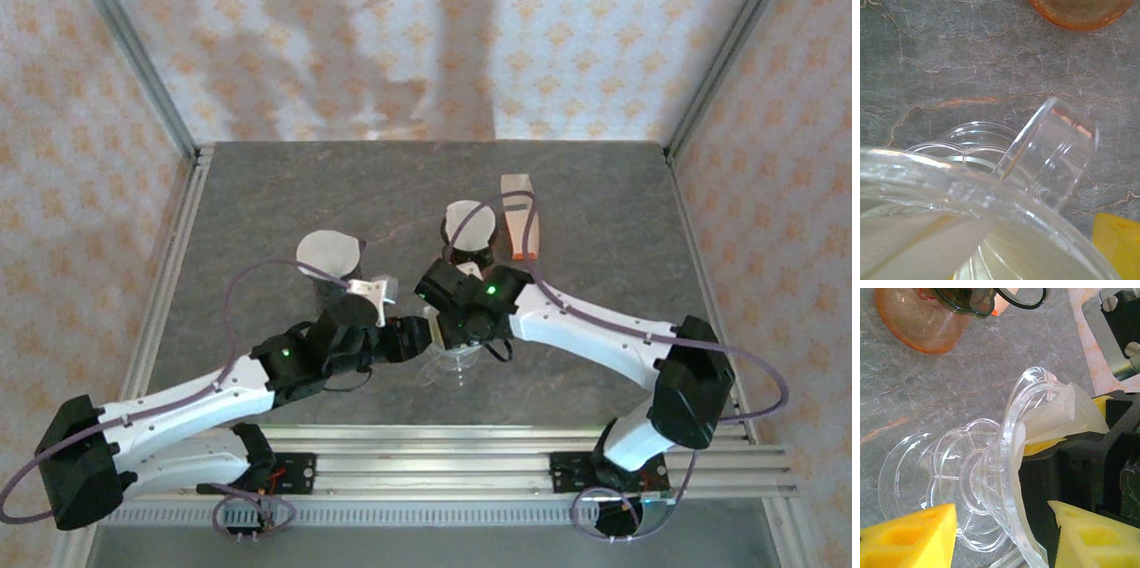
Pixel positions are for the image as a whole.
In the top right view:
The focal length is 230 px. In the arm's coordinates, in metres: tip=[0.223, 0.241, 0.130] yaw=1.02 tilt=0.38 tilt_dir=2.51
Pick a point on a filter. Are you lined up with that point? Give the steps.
Filter: at (895, 245)
Spot straight below the gripper: (1022, 167)
Gap right in the picture ≈ -0.040 m
Gap up in the picture ≈ 0.005 m (measured parallel to the ground, though from here the point appears below the landing spot)
Picture right, in the arm's axes = (cos(yaw), sin(yaw)) = (cos(1.02), sin(1.02)) = (0.523, 0.852)
Picture up, in the arm's axes = (-sin(yaw), cos(yaw)) = (-0.852, 0.523)
Move = gap right × picture right + gap up × picture up = -0.040 × (0.523, 0.852) + 0.005 × (-0.852, 0.523) = (-0.025, -0.031) m
New position = tip + move = (0.223, 0.241) + (-0.025, -0.031) = (0.198, 0.210) m
Length of the move = √((-0.025)² + (-0.031)²) = 0.040 m
Lined up (within 0.02 m)? 0.040 ≥ 0.02, so no
